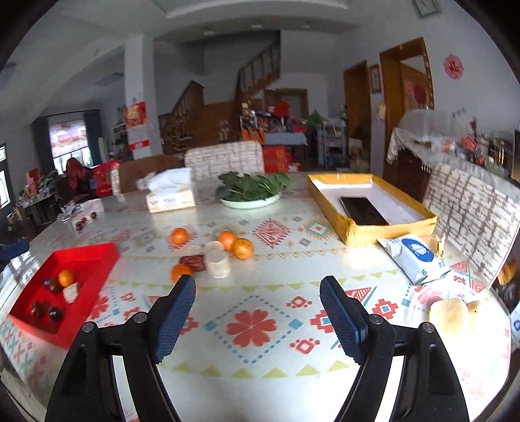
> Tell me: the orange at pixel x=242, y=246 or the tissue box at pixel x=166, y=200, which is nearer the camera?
The orange.
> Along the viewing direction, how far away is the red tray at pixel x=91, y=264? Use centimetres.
About 31.1 cm.
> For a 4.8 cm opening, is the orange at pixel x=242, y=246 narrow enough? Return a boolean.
True
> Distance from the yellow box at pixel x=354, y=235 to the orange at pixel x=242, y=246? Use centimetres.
About 18.2 cm.
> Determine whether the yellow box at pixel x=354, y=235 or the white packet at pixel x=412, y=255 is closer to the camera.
The white packet.
